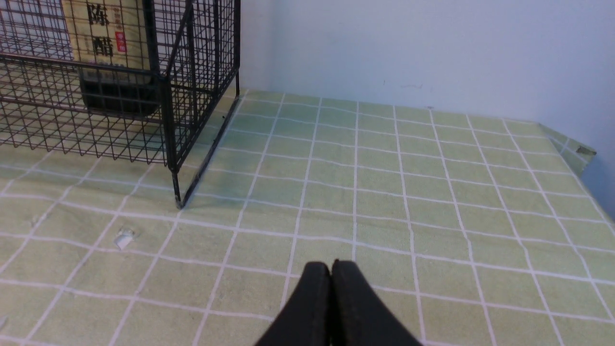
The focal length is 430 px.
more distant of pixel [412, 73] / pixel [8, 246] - Pixel [412, 73]
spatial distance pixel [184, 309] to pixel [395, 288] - 14.9 cm
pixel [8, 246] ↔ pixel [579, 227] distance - 47.1 cm
